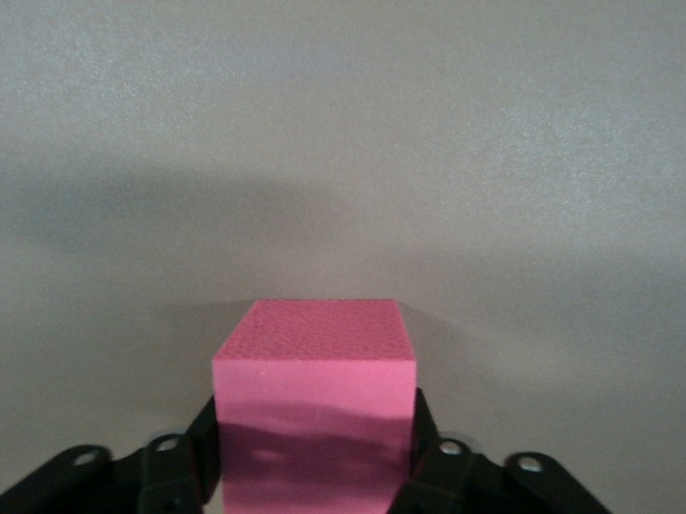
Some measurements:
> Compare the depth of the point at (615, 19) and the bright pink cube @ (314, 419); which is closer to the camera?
Should be the bright pink cube @ (314, 419).
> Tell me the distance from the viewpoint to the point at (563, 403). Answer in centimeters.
I'd say 17.9 cm.
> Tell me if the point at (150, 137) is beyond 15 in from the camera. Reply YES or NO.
NO
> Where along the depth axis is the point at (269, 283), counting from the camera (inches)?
Its depth is about 6.8 in.
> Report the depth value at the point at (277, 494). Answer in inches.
Around 5.2 in.
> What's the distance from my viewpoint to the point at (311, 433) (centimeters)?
The point at (311, 433) sits about 12.7 cm away.
